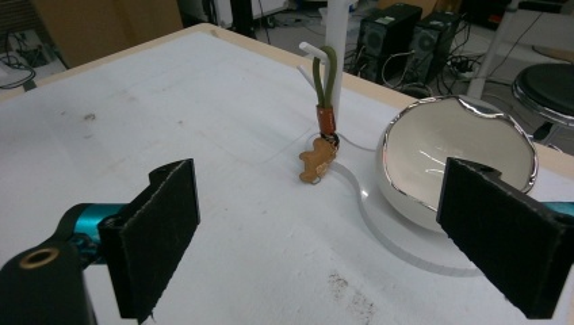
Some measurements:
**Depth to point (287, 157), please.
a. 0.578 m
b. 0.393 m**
b

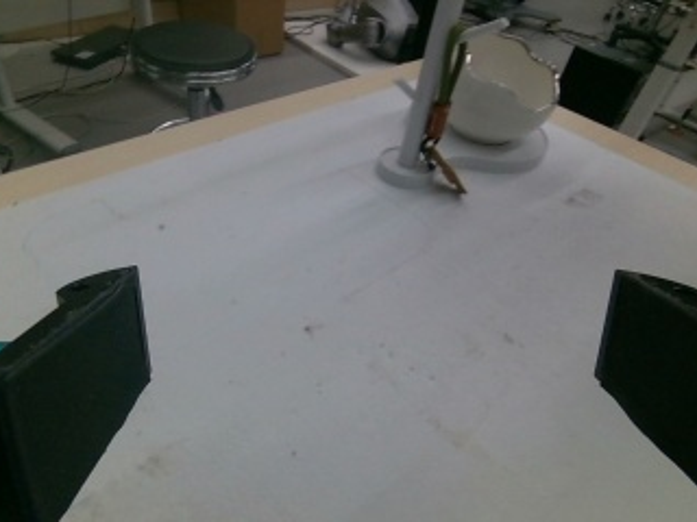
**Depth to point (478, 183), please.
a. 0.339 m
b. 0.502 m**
b

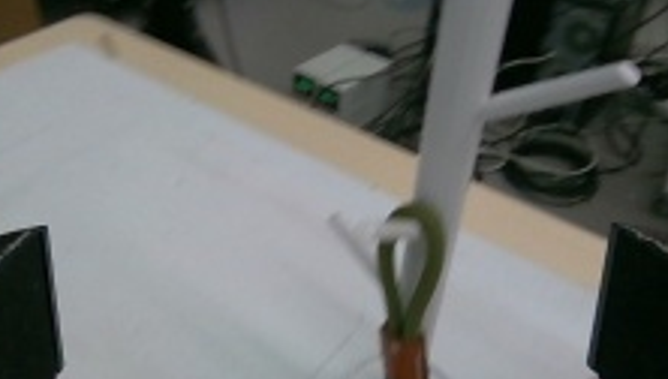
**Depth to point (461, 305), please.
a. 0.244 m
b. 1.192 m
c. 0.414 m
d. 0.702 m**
c

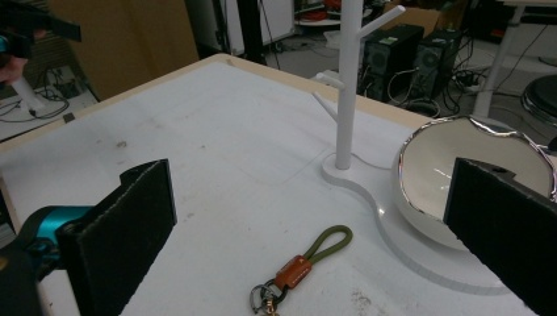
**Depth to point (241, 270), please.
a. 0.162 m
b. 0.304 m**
b

